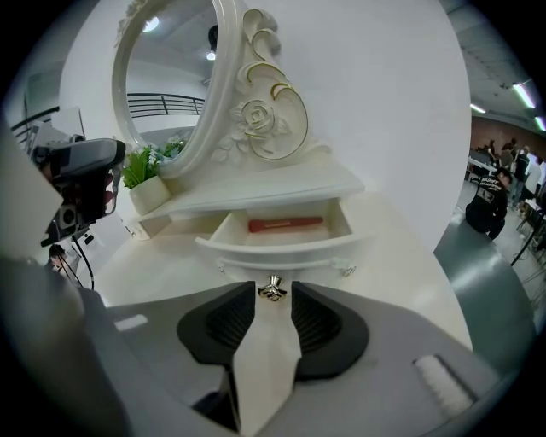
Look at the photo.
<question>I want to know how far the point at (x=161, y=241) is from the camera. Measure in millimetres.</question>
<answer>The point at (x=161, y=241) sits about 317 millimetres away.</answer>
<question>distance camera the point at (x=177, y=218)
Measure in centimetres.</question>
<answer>Its depth is about 39.5 centimetres.</answer>
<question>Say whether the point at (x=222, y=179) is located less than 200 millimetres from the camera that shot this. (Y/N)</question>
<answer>N</answer>
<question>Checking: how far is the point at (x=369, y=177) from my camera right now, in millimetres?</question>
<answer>225 millimetres from the camera.</answer>
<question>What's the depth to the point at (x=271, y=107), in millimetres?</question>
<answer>179 millimetres from the camera.</answer>
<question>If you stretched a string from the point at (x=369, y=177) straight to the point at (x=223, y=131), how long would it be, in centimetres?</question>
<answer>Around 31.5 centimetres, point to point.</answer>
